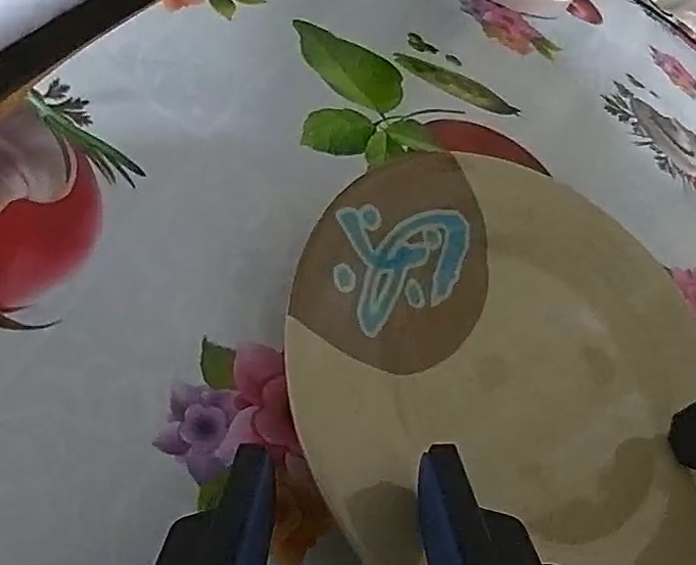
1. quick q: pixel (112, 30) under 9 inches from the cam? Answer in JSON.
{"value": true}
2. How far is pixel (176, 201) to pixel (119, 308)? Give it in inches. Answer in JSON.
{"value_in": 1.4}
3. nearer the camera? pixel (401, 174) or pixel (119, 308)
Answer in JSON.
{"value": "pixel (119, 308)"}
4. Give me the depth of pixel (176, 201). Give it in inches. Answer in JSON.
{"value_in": 6.3}
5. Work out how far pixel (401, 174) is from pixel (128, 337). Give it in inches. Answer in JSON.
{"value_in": 3.3}
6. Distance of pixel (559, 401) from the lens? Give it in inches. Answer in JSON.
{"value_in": 6.5}
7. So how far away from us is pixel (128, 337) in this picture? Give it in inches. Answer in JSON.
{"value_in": 5.3}
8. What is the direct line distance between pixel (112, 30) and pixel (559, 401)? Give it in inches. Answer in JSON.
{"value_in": 7.1}
